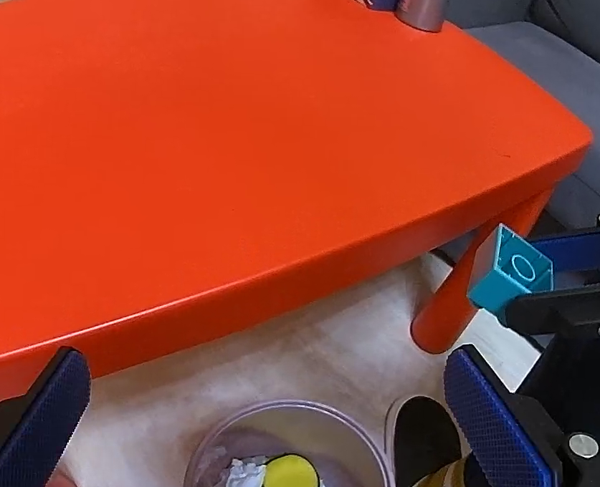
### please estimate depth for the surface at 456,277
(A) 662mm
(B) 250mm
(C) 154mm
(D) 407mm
A

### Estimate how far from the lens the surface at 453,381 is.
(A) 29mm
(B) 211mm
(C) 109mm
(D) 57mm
C

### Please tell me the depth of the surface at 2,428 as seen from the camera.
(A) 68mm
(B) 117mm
A

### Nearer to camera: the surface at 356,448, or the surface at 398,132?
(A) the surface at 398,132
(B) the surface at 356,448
A

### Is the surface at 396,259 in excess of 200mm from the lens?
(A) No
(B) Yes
B

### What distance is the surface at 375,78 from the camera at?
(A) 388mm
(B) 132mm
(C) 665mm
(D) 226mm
A

